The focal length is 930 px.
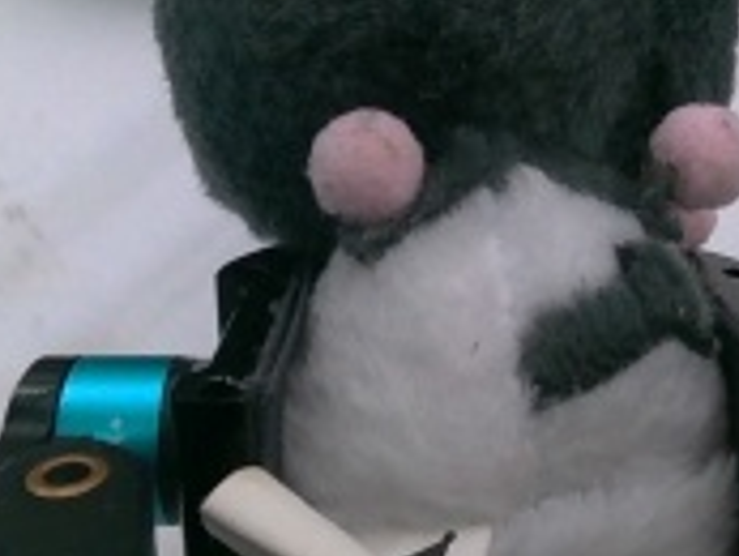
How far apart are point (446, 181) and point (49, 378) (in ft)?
0.136

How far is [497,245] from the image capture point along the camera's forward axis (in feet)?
0.242

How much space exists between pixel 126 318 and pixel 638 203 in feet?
0.546

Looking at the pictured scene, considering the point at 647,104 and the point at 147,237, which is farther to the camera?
the point at 147,237

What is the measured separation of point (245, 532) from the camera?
2.87 inches

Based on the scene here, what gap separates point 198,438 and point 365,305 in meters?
0.018

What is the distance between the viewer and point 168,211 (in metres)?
0.239

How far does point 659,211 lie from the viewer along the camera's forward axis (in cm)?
8.0

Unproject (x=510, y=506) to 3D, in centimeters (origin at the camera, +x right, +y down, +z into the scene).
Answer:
(1.1, 1.8, 7.5)

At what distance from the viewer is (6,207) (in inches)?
9.71

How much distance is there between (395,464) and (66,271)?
17.6 centimetres

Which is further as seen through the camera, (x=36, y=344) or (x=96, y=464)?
(x=36, y=344)

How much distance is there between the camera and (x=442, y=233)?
0.075 metres

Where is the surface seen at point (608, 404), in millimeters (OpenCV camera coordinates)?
(19, 10, 74)

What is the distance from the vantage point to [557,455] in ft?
0.244

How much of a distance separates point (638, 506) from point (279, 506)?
3.0 centimetres

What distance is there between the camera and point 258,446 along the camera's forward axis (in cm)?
7.8

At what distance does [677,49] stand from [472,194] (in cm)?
2.2

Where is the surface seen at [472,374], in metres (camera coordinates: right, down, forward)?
(0.008, 0.008, 0.073)

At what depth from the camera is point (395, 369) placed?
2.95 inches

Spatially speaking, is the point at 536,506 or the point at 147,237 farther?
the point at 147,237
